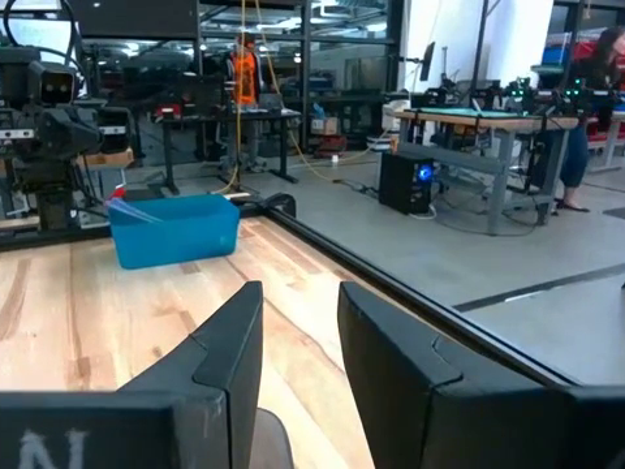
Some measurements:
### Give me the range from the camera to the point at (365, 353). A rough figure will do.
0.1 meters

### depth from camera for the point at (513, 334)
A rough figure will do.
2.0 meters

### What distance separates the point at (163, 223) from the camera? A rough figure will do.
0.6 meters

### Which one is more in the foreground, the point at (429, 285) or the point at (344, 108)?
the point at (429, 285)

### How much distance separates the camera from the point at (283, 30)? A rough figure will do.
4.8 meters

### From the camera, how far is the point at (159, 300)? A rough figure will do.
0.5 meters

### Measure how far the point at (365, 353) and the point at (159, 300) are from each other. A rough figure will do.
0.5 meters

